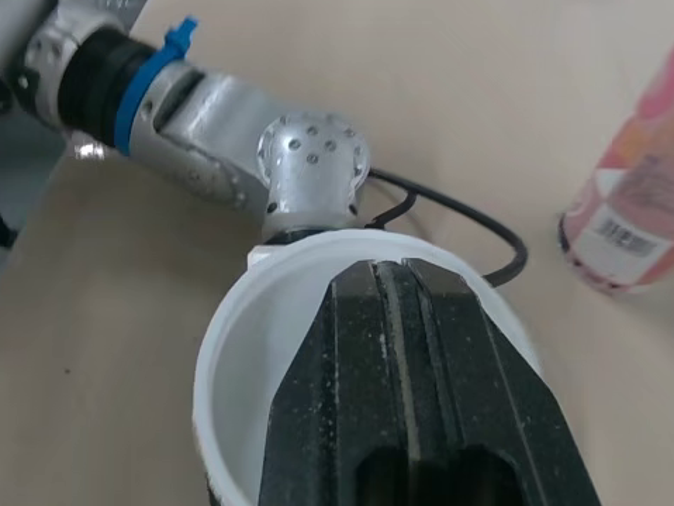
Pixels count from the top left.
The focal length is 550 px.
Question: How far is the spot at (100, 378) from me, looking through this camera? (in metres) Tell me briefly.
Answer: Approximately 0.242 m.

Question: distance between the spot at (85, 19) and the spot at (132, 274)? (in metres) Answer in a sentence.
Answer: That's roughly 0.125 m.

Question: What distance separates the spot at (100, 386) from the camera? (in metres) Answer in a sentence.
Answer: That's 0.240 m.

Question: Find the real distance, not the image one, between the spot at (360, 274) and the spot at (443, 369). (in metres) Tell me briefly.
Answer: Around 0.023 m.

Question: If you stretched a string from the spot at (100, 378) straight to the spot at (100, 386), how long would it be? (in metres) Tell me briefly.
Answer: Around 0.004 m.

